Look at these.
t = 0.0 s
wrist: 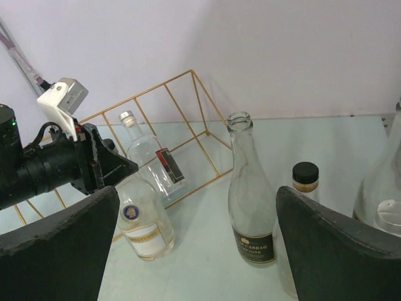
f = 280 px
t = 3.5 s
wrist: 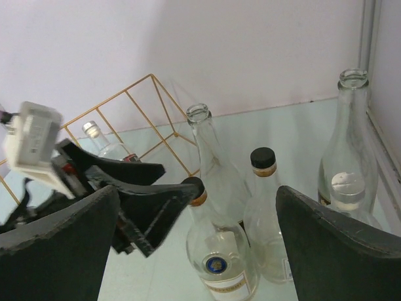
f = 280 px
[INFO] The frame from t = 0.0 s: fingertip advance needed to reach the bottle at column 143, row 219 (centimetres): 14.4
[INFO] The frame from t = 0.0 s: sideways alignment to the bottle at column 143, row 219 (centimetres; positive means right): -9.1
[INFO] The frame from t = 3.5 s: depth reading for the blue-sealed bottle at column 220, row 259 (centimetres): 36.5
